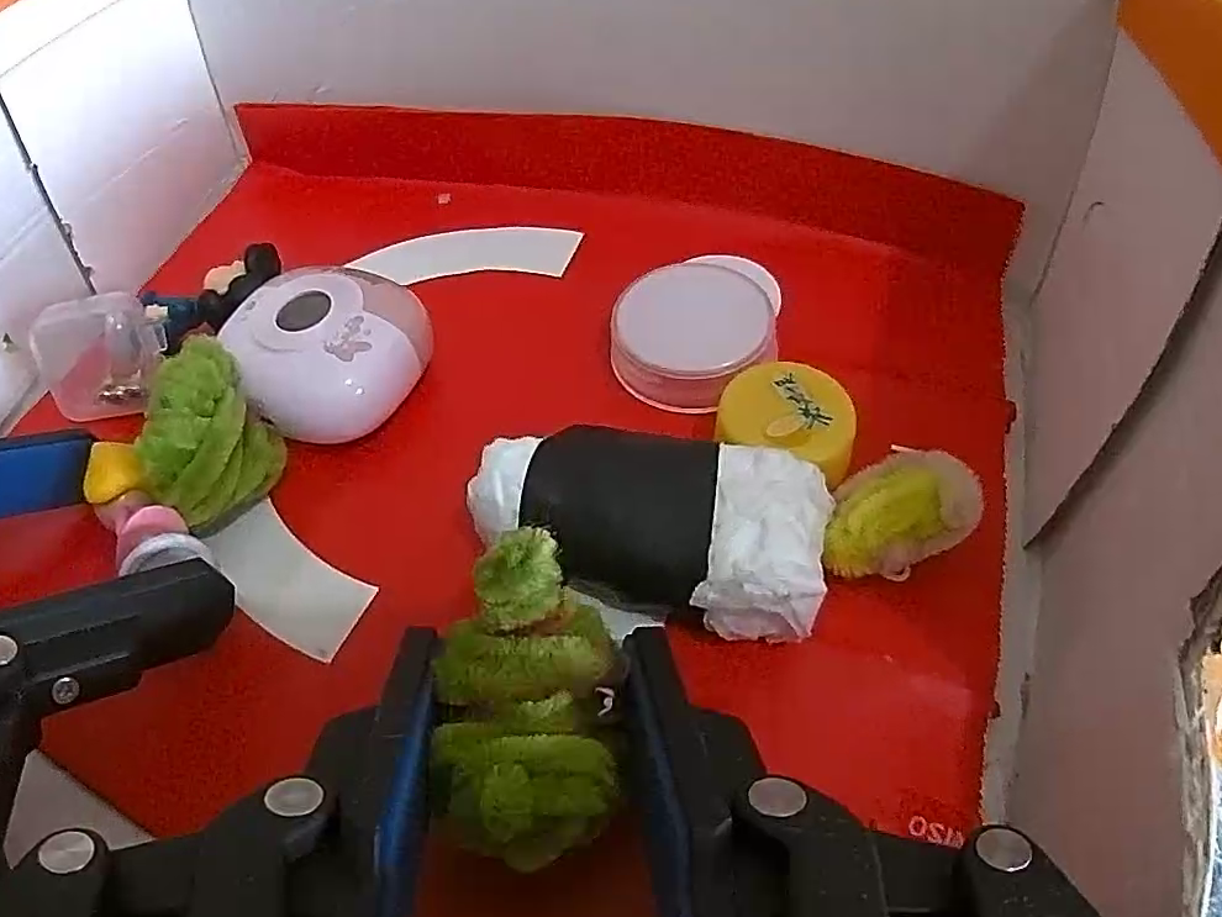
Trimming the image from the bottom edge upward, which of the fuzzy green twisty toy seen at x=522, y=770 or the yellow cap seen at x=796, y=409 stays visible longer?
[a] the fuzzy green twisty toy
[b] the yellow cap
[b] the yellow cap
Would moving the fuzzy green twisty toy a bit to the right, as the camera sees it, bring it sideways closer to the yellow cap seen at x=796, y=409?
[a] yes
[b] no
[a] yes
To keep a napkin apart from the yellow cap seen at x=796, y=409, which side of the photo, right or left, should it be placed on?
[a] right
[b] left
[b] left
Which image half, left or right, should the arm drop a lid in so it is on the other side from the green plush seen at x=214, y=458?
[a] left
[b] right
[b] right
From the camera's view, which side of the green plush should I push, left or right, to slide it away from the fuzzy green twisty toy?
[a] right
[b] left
[a] right
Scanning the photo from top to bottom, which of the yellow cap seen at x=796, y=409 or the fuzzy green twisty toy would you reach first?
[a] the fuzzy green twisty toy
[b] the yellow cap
[b] the yellow cap
